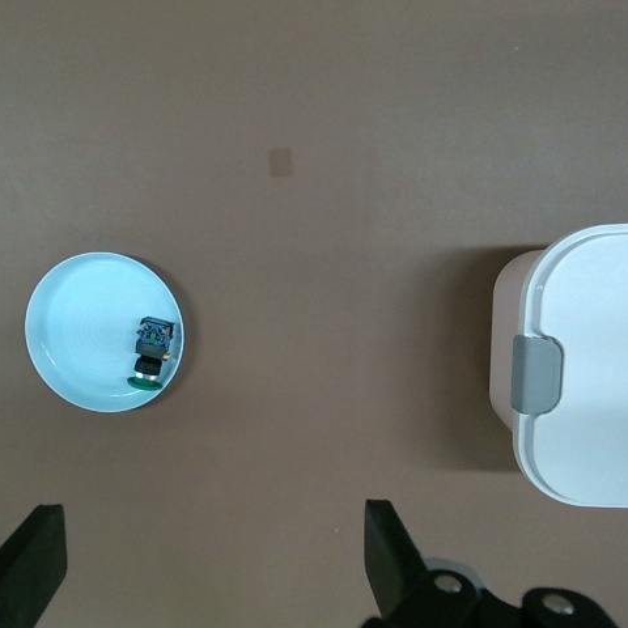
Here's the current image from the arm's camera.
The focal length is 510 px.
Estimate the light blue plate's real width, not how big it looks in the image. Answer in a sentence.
To fit around the light blue plate, the fingers should spread 18.1 cm.
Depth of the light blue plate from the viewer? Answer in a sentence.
The picture puts the light blue plate at a depth of 58.4 cm.
